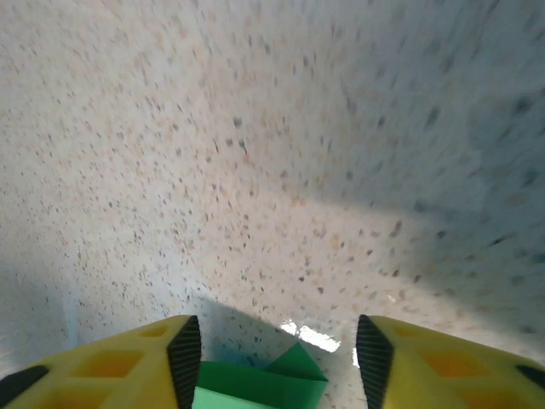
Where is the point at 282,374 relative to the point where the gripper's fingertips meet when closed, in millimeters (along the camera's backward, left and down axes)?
(-49, -2, 37)

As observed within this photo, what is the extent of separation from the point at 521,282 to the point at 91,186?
8.59 inches

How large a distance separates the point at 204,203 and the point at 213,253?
0.077ft

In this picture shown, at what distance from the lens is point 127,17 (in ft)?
0.530

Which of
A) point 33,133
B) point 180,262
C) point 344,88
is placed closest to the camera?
point 344,88

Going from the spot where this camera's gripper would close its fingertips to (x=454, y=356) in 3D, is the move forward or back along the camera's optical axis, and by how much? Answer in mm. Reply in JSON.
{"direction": "back", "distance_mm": 24}

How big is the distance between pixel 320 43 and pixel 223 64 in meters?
0.043

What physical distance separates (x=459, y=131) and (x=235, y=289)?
0.107 meters

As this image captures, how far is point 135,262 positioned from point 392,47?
6.64 inches

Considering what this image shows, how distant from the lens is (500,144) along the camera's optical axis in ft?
0.281

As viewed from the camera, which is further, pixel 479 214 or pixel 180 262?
pixel 180 262

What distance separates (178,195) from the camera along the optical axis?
6.34 inches

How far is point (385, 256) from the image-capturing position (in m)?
0.108

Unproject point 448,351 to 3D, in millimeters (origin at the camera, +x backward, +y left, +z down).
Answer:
(-69, -36, 30)

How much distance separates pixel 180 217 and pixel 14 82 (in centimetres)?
19.7

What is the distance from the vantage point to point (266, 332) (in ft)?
0.469

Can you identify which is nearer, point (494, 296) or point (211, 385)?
point (494, 296)

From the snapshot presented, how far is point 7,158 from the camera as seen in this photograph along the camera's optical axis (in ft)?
0.918

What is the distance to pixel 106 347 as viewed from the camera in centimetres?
7.0

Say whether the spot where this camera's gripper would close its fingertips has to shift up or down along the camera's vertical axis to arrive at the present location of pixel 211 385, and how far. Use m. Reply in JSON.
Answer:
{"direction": "down", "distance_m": 0.041}

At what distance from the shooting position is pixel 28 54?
22.6 cm

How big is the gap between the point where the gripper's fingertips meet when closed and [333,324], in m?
0.038

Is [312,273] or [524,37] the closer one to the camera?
[524,37]

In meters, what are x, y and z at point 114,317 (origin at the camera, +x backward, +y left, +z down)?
(-0.218, 0.105, 0.072)

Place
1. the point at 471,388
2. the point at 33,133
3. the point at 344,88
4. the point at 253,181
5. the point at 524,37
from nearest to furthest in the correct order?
the point at 471,388, the point at 524,37, the point at 344,88, the point at 253,181, the point at 33,133

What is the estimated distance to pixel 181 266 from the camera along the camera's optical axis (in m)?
0.169

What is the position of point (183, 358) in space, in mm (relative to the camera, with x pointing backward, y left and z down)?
(-79, 22, 36)
